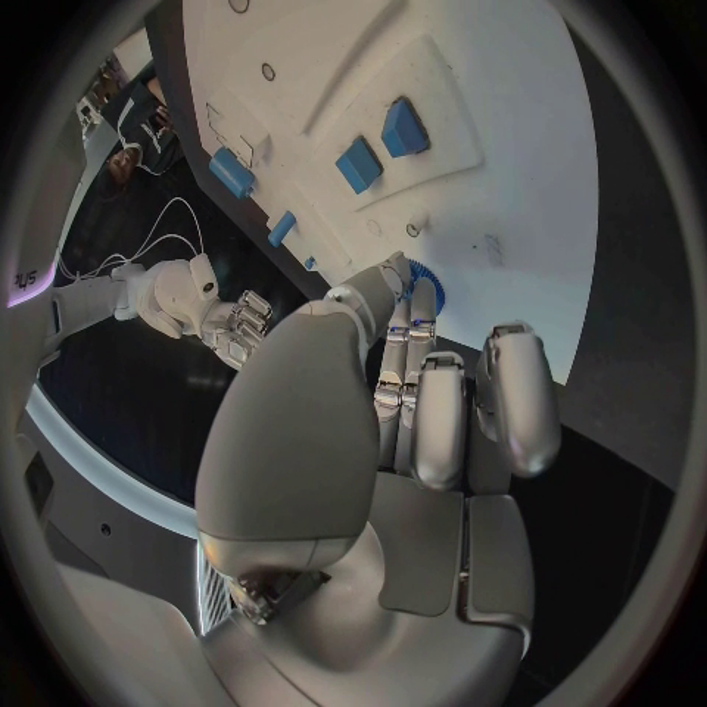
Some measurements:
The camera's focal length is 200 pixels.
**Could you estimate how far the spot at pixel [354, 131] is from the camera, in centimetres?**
about 8.9 centimetres

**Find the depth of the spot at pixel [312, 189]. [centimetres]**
about 16.9 centimetres

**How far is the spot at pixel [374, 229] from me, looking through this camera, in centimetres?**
about 16.5 centimetres

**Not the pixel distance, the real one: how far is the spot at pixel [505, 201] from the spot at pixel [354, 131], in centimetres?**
about 8.9 centimetres

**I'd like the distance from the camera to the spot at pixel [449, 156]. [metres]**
about 0.072 metres

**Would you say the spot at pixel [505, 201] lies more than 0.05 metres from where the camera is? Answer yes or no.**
yes

